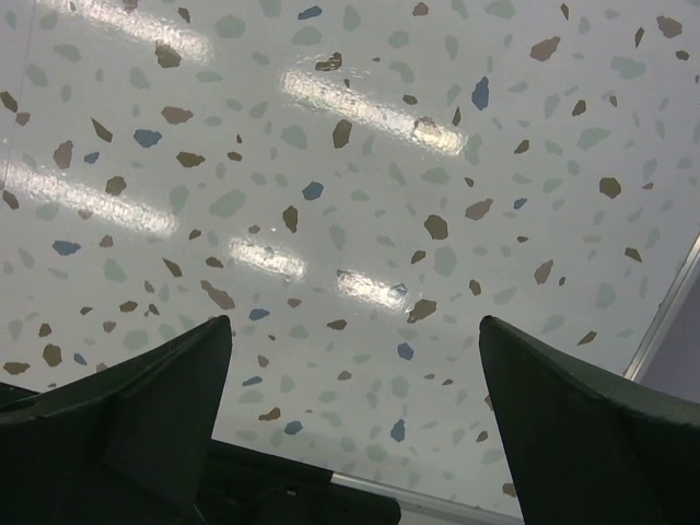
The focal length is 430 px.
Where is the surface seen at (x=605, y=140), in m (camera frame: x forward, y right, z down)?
(0.318, 0.184, -0.096)

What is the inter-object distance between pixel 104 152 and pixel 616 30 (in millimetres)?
371

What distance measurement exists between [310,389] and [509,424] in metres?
0.255

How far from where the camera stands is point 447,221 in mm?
326

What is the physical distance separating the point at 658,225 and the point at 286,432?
346 mm

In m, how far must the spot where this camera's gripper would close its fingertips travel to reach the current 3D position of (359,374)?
0.215

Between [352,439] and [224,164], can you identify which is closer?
[224,164]

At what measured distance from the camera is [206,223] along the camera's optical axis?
1.038 feet

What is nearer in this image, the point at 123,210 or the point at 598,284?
the point at 123,210

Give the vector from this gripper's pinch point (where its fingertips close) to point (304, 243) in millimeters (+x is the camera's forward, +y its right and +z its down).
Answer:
(175, -39, -37)

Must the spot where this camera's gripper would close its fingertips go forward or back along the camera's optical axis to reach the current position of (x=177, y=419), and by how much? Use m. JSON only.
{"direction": "back", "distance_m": 0.046}

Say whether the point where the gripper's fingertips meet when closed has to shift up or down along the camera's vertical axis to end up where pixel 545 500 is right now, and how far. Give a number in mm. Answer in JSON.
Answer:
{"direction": "down", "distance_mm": 35}

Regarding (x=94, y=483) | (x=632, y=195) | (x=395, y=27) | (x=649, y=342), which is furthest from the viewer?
(x=649, y=342)

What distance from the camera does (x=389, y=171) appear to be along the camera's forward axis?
315mm

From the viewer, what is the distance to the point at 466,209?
32.5cm

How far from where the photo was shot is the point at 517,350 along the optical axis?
11.3cm

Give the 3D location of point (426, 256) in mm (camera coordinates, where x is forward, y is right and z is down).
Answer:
(332, 52, -10)

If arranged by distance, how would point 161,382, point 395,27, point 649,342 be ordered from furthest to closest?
1. point 649,342
2. point 395,27
3. point 161,382

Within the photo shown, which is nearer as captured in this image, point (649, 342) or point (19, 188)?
point (19, 188)

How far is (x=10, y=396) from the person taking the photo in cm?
33.8

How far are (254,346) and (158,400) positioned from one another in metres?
0.254

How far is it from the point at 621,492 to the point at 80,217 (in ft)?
1.153

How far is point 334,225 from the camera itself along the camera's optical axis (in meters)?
0.322

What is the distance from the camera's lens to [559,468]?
90 millimetres

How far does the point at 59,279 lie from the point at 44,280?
0.037ft

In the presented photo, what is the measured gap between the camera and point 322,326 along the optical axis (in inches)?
13.43

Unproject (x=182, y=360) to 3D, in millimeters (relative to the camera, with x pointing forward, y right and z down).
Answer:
(105, -43, 22)
